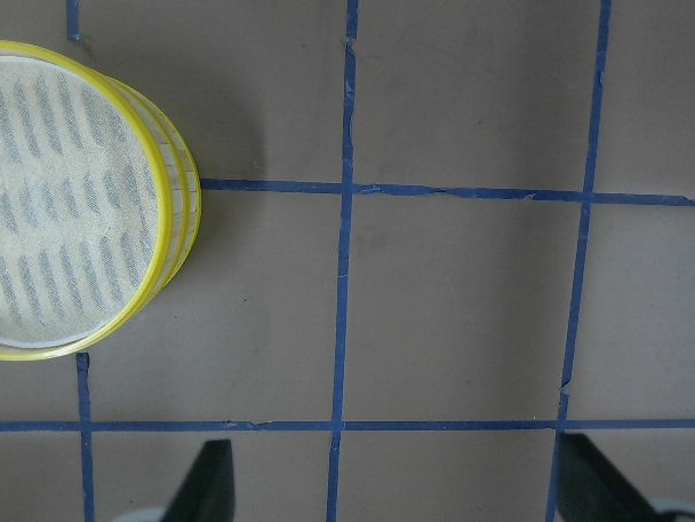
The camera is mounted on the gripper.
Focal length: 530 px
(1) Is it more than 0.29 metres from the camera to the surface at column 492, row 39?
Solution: yes
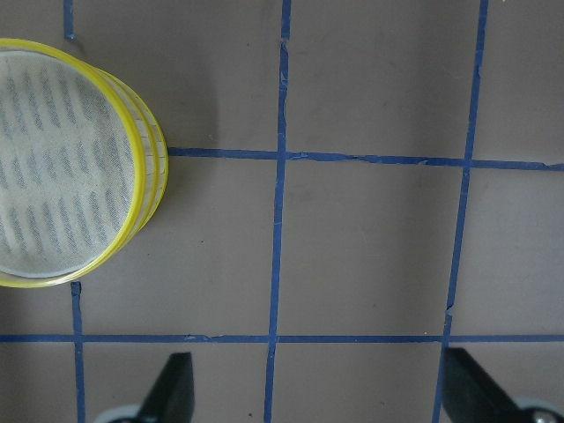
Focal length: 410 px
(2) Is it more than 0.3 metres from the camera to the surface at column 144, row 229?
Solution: yes
